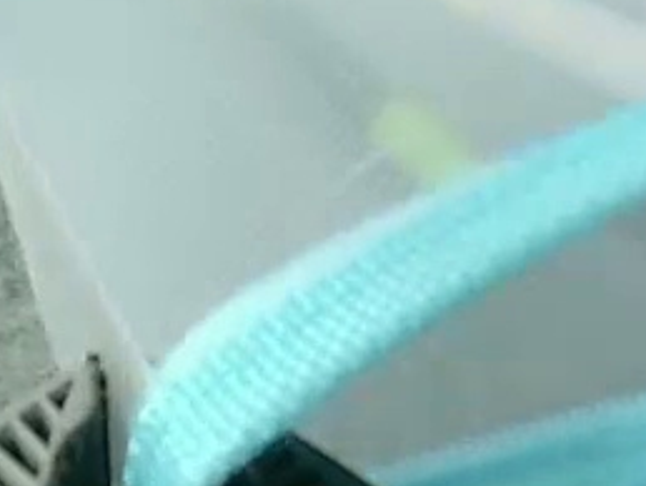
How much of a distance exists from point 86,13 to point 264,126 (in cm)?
5.1

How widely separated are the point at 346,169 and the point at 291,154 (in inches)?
0.42

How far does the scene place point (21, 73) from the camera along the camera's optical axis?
0.751ft

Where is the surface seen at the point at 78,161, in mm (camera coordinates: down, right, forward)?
(-15, -46, 211)

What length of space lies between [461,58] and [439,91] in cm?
1.1

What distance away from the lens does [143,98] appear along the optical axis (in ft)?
0.706

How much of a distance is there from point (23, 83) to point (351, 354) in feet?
0.478

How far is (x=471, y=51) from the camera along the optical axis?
23.7cm

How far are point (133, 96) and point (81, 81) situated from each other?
0.54 inches

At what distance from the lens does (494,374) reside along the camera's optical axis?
0.621ft

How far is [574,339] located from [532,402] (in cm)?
1.5

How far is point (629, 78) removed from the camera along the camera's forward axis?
0.757ft

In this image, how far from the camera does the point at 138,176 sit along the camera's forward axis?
205 mm

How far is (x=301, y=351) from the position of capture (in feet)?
0.334

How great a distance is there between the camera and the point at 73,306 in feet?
0.657

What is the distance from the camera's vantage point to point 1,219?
225 mm

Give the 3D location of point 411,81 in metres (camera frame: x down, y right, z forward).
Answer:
(-0.033, 0.018, 0.230)

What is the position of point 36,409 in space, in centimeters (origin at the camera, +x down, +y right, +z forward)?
(1.7, -3.0, 11.5)
